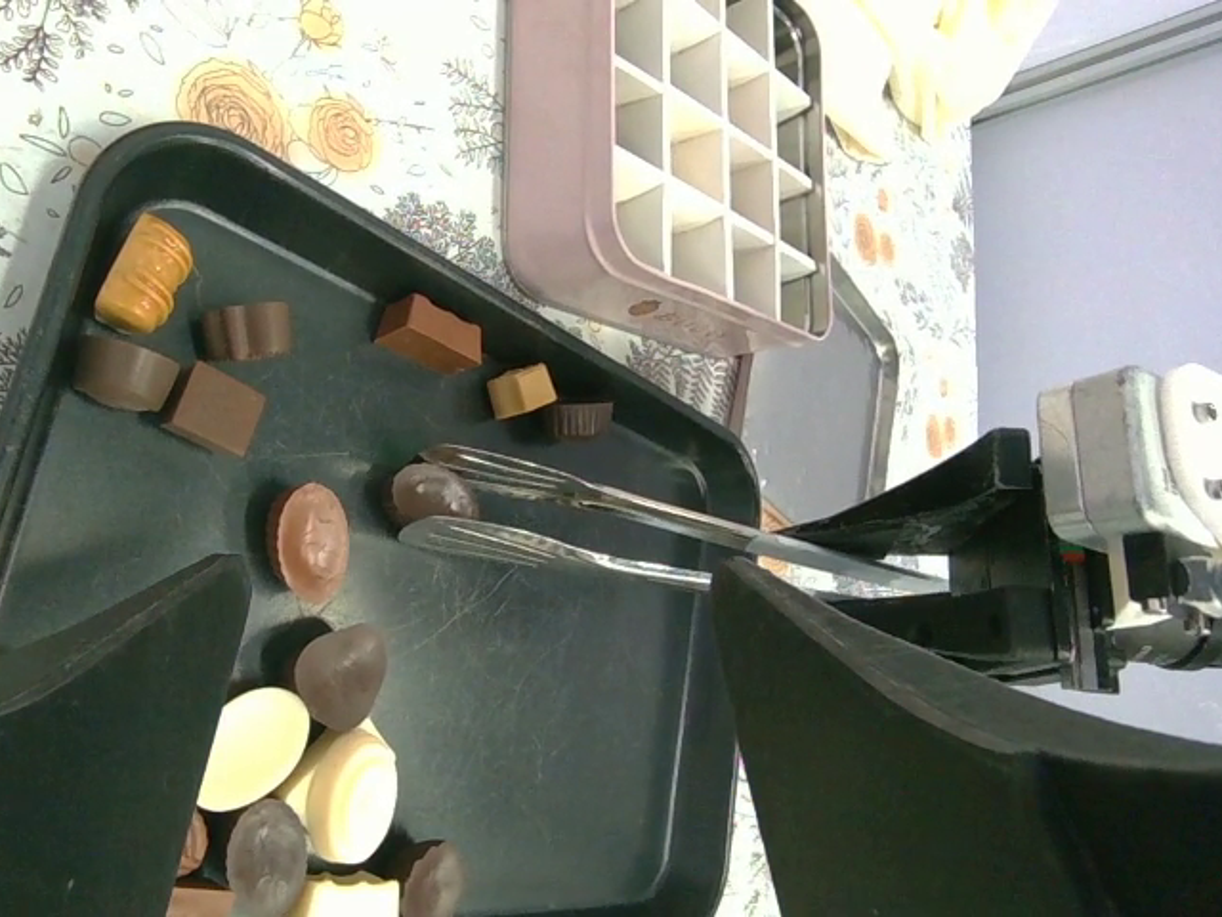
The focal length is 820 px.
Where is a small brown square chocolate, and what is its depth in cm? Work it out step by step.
Pixel: (214, 415)
Edges: (176, 392), (255, 427)
Apparent size = sqrt((255 - 176)^2 + (427 - 392)^2) = 86 px
Real size: about 2.4 cm
Depth = focal length * real size / apparent size = 820 * 2.4 / 86 = 22.9 cm
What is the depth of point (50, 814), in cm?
8.4
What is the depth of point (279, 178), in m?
0.245
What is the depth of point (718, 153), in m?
0.368
